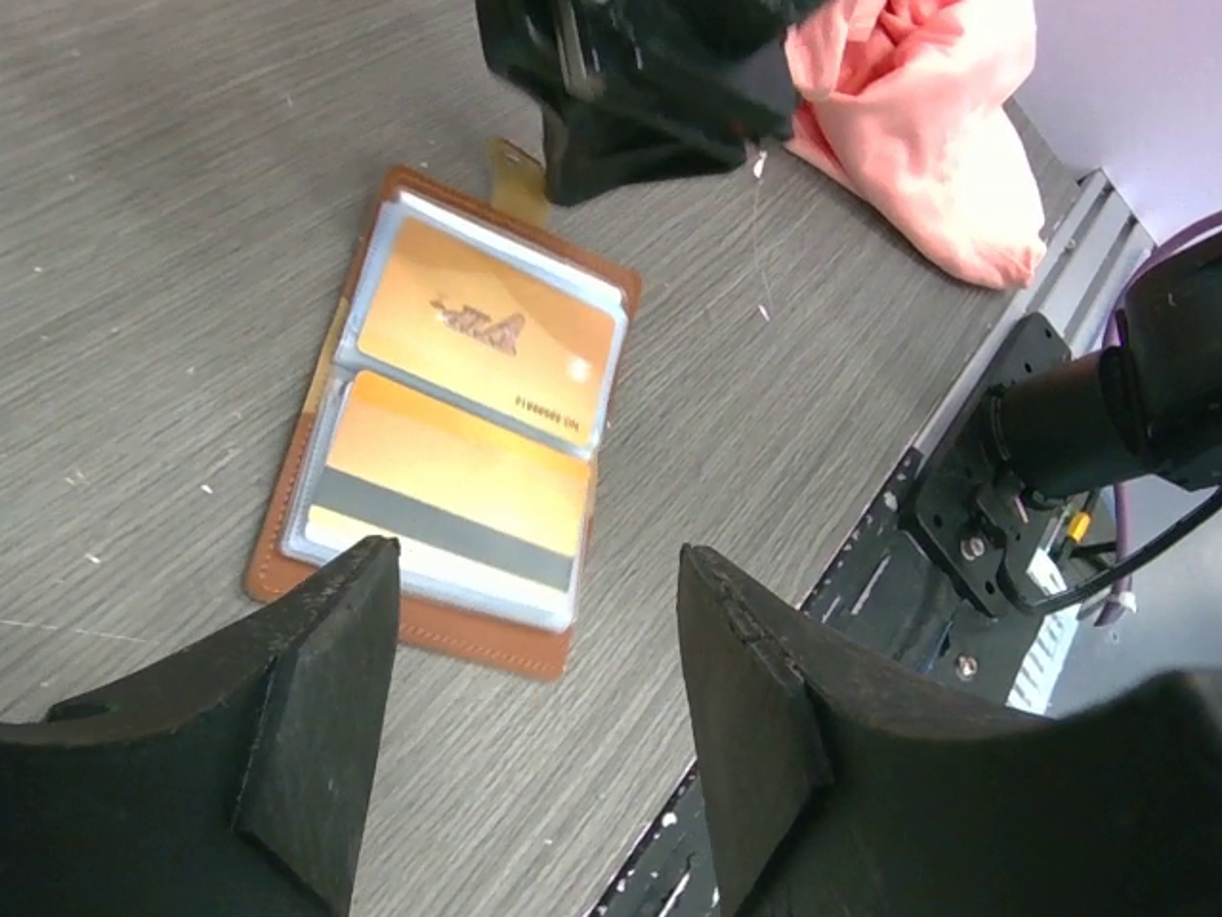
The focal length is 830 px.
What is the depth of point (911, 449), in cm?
39.4
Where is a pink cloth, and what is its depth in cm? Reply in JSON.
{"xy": [911, 67], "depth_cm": 38.1}
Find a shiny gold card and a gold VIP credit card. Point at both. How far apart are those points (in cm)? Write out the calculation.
Shiny gold card: at (474, 325), depth ≈ 28.1 cm
Gold VIP credit card: at (434, 478), depth ≈ 25.6 cm
Difference in the image plane ≈ 5.2 cm
Depth difference = 28.1 − 25.6 = 2.5 cm
Total distance = √(difference in the image plane² + depth difference²) = √(5.2² + 2.5²) = 5.8 cm
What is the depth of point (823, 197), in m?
0.424
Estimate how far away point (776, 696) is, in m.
0.087
